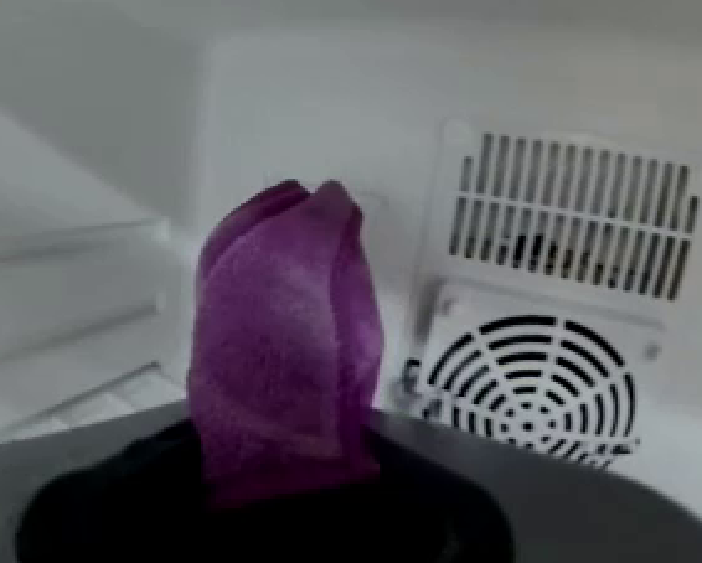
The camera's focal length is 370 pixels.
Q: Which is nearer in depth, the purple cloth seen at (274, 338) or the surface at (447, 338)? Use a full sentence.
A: Between the purple cloth seen at (274, 338) and the surface at (447, 338), the one closer to the camera is the purple cloth seen at (274, 338).
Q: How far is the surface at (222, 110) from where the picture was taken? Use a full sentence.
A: The surface at (222, 110) lies at roughly 145mm from the camera.
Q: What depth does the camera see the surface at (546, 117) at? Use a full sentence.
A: The distance from the camera to the surface at (546, 117) comes out to 112mm.
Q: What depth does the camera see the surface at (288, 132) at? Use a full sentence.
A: The surface at (288, 132) has a depth from the camera of 139mm.
